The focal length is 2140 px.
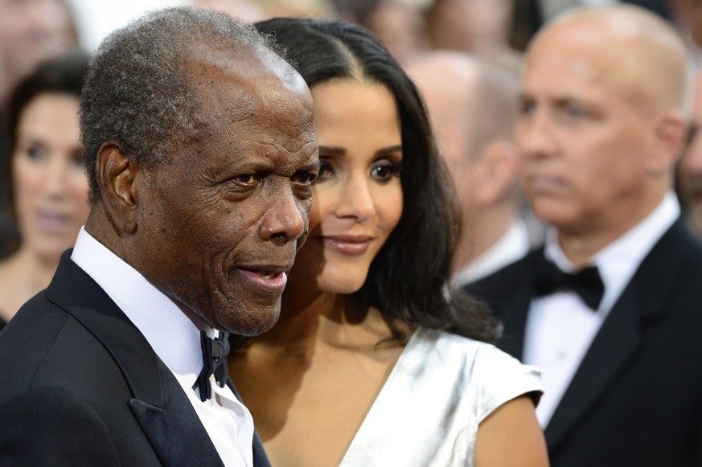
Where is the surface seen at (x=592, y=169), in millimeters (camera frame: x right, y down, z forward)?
(919, -245, 8133)

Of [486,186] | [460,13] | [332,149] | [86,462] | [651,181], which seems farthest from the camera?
[460,13]

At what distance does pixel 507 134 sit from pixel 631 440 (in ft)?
12.2

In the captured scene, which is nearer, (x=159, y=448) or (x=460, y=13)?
(x=159, y=448)

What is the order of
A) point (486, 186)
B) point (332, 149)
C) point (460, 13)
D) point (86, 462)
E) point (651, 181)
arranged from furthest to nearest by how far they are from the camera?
point (460, 13)
point (486, 186)
point (651, 181)
point (332, 149)
point (86, 462)

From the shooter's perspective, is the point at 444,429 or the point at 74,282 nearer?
the point at 74,282

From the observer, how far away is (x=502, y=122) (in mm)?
10430

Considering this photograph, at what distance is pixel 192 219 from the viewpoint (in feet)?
12.2

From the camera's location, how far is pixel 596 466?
6.88 m

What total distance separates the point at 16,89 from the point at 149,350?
5.26m

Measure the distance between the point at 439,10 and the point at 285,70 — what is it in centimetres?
997

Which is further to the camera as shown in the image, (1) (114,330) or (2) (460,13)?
(2) (460,13)

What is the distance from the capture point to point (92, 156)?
3846 mm

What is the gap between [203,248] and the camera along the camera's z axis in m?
3.77

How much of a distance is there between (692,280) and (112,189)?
4005 millimetres

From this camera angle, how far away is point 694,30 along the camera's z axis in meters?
11.3

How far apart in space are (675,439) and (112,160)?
3501 mm

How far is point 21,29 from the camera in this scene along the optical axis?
1160 centimetres

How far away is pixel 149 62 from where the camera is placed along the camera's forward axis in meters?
3.71

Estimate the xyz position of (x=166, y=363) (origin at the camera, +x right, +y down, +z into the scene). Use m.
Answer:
(-0.34, 0.24, 3.87)

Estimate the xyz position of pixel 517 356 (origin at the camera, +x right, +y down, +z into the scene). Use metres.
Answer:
(0.58, 0.43, 7.49)

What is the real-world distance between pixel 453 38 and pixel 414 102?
27.7 ft

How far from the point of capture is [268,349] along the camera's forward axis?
5500 millimetres
